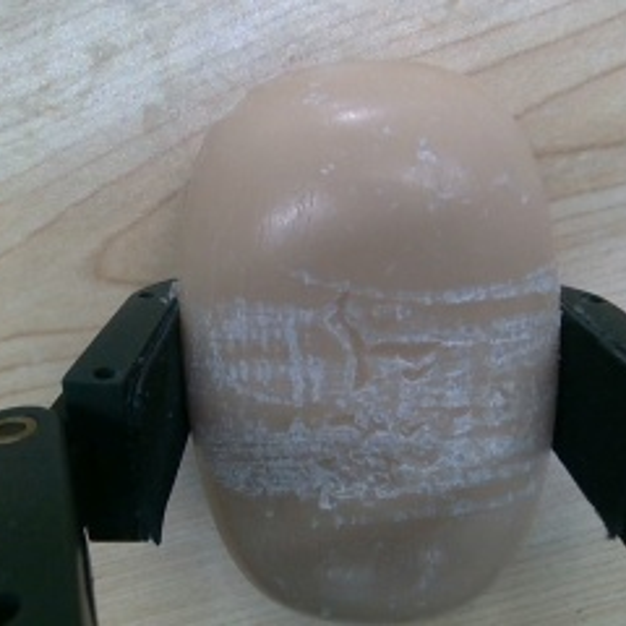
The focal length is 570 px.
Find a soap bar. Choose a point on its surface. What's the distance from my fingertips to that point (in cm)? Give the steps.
Where the fingertips would meet: at (356, 323), depth ≈ 11.2 cm
Soap bar: at (369, 280), depth ≈ 6.8 cm
Ahead = object depth − fingertip depth = 6.8 − 11.2 = -4.4 cm
Right of the fingertips ≈ -0.2 cm
Down from the fingertips ≈ -0.6 cm
Straight-line distance = √(ahead² + right² + down²) = √((-4.4)² + (-0.2)² + (-0.6)²) = 4.4 cm
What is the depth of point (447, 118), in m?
0.069
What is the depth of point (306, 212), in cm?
6.7
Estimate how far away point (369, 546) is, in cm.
7.4
